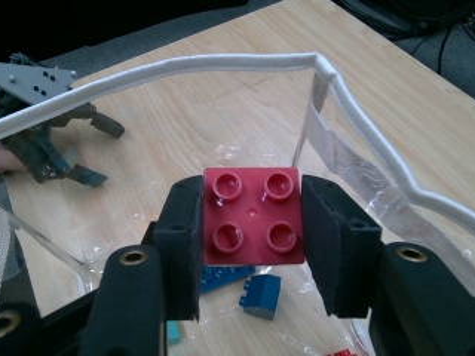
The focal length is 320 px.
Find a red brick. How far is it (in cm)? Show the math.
Location: (254, 217)
Edge pixels: (253, 168), (253, 264)
Apparent size = 264 - 168 = 96 px
Real size: about 3.2 cm
Distance = focal length * real size / apparent size = 320 * 3.2 / 96 = 10.7 cm
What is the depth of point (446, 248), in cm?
17.3
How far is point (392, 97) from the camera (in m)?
0.453
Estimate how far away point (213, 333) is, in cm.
30.0
